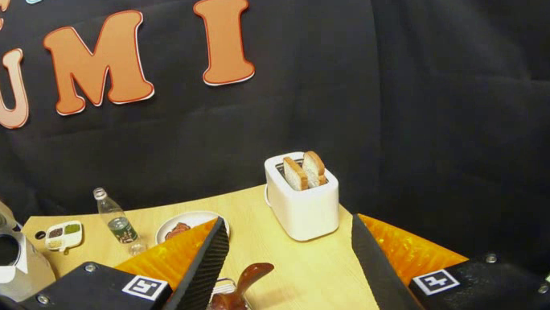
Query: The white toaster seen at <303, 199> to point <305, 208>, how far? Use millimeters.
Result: Roughly 28 millimeters in a straight line.
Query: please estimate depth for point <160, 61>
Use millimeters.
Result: Depth: 650 millimeters.
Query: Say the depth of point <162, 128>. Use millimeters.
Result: Approximately 735 millimeters.
